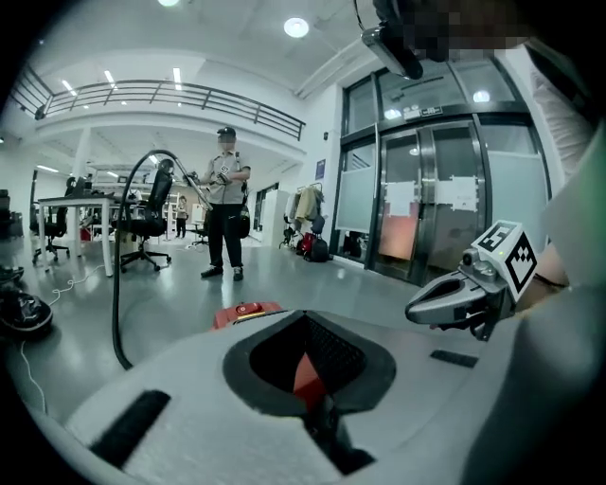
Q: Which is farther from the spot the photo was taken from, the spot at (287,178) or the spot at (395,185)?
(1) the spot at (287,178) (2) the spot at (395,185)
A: 1
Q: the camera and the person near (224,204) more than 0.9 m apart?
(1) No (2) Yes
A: 2
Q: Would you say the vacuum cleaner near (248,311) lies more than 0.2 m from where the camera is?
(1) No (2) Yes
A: 2
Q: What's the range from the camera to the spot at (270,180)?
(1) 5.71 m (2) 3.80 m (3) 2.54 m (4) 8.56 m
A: 1
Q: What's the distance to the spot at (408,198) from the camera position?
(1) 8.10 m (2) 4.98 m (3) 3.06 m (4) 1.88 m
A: 4
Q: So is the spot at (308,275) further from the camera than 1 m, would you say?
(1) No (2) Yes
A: 2
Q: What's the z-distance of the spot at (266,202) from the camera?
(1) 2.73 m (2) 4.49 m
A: 2
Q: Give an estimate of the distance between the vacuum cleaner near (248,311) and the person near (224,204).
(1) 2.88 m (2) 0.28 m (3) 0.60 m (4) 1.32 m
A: 4
